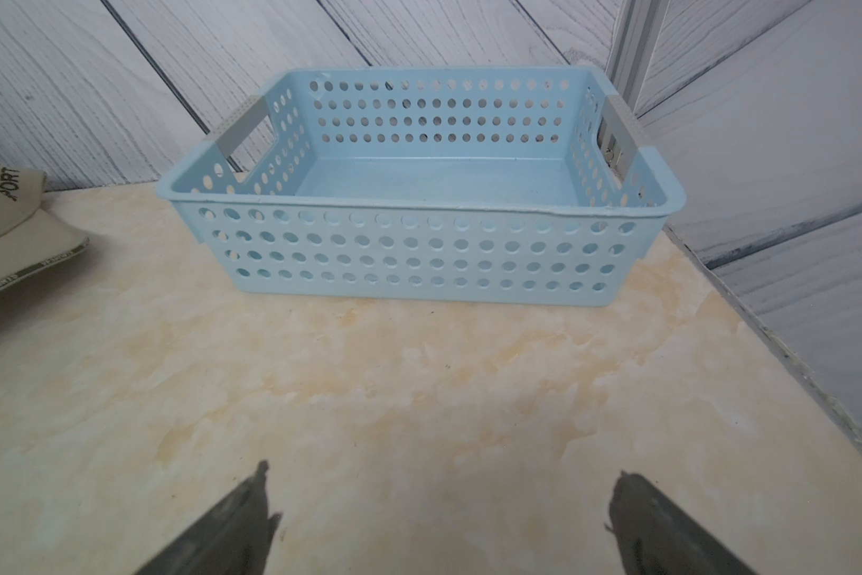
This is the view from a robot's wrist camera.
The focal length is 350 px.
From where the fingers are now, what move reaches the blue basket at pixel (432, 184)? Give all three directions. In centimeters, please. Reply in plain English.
About 1.4 centimeters to the left, 1.3 centimeters up and 27.1 centimeters forward.
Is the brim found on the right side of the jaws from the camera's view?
No
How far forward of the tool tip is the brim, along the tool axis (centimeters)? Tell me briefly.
Approximately 17.3 centimeters.
